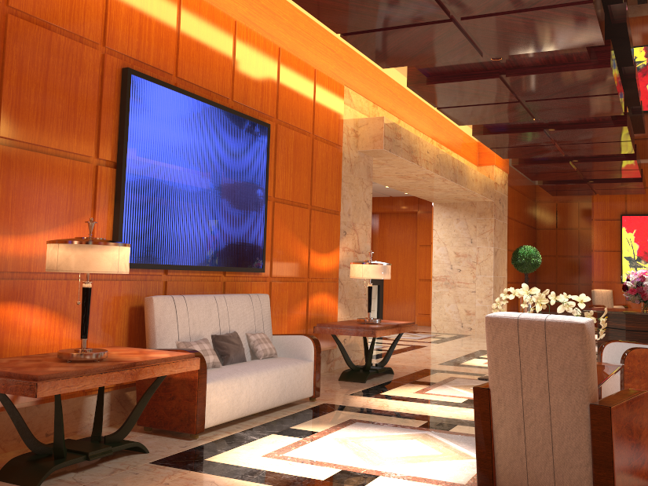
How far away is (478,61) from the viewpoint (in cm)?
712

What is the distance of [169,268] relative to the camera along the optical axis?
5463 millimetres

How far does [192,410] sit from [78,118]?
2097mm

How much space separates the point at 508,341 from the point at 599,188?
529 inches

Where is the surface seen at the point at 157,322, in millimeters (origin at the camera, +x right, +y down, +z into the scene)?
(-1192, 567, 5041)

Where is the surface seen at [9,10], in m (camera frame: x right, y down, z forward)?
(-1.91, -1.41, 4.22)

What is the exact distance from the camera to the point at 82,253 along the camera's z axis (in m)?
3.80

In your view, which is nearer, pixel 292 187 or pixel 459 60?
pixel 459 60

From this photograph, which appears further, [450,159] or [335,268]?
[450,159]

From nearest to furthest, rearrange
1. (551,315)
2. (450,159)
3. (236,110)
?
(551,315), (236,110), (450,159)

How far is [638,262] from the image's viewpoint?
1722cm

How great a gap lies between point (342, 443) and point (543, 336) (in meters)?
1.88

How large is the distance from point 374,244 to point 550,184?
4.43 m

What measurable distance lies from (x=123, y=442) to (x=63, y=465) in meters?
0.49

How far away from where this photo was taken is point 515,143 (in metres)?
10.9

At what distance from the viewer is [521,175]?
18.7 meters

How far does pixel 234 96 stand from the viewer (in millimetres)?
6340

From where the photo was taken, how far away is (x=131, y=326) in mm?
5182

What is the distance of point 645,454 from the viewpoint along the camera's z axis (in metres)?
3.40

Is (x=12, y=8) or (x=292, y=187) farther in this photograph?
(x=292, y=187)

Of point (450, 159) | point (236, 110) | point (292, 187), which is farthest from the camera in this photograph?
point (450, 159)

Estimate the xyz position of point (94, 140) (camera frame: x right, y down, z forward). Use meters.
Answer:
(-1.59, -0.71, 4.85)

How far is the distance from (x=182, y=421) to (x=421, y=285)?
11962mm
